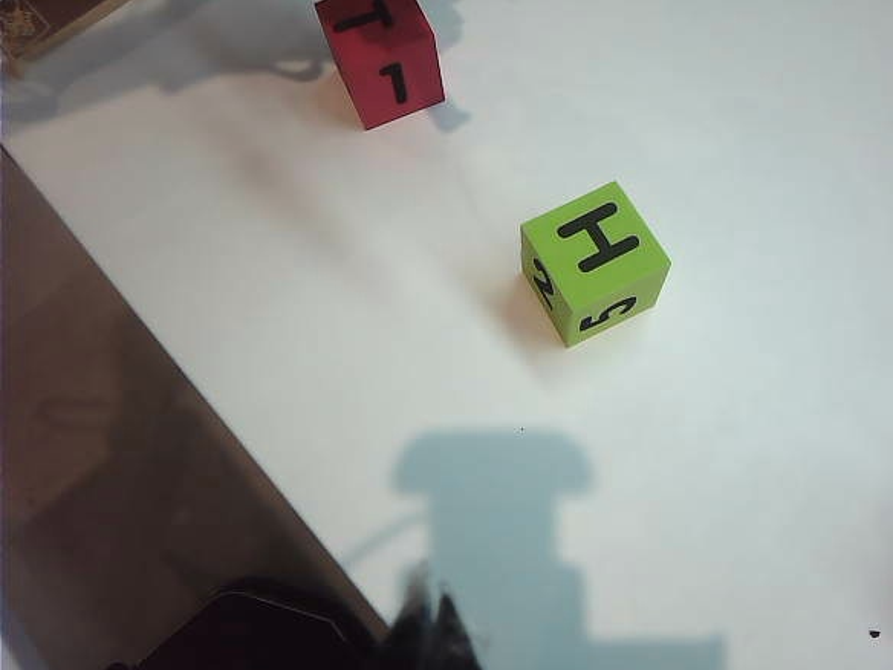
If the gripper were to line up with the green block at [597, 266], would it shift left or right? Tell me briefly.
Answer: Right, judging by the image.
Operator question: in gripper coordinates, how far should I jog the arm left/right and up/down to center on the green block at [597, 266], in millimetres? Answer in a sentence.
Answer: It's 49 mm to the right and 54 mm down.
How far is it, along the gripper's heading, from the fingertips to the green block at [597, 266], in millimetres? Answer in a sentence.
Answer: I'd say 223 mm.
